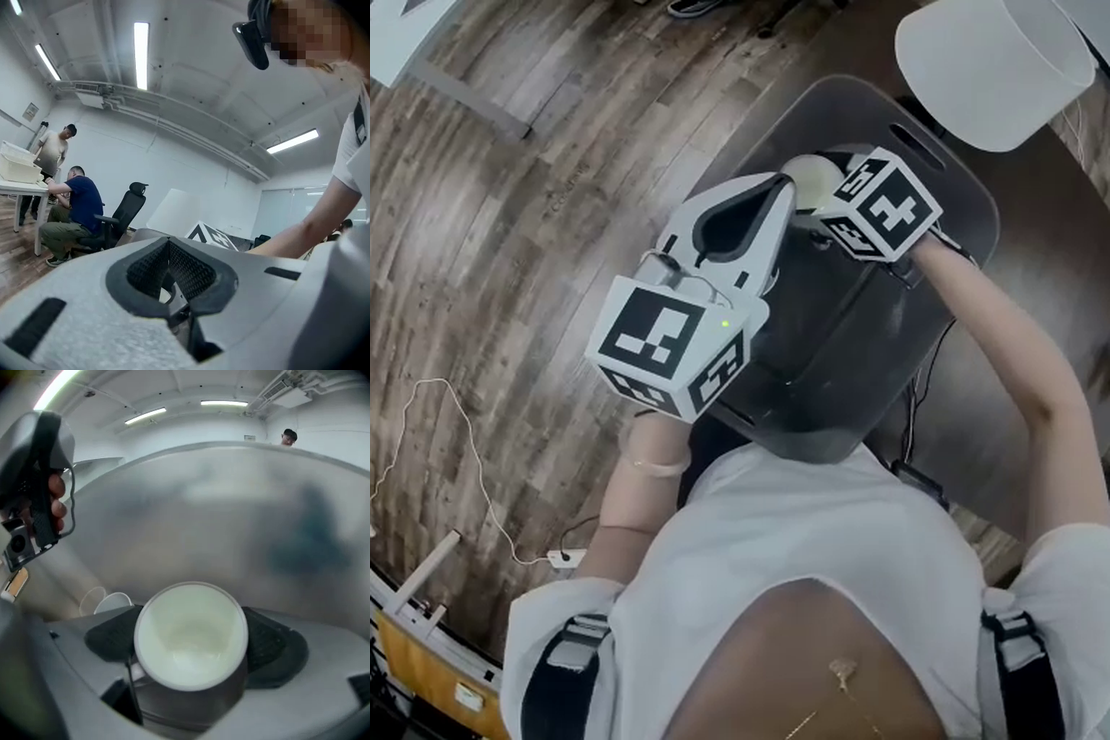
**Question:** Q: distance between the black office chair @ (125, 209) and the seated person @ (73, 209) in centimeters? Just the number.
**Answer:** 58

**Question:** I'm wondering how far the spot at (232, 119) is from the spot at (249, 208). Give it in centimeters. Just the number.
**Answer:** 285

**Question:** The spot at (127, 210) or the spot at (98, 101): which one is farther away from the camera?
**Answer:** spot at (98, 101)

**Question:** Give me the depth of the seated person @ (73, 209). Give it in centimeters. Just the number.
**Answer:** 68

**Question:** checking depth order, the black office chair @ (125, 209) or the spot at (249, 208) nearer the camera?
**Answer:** black office chair @ (125, 209)

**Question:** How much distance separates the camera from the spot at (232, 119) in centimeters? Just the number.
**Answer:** 290

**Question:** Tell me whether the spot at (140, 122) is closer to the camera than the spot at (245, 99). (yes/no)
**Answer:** No.

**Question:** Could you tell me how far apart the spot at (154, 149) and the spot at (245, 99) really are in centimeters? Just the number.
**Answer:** 264

